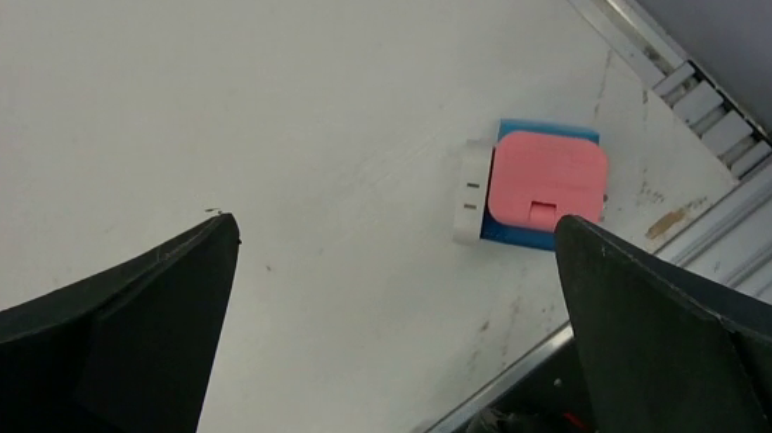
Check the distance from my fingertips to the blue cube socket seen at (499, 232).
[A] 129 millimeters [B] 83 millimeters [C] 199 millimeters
C
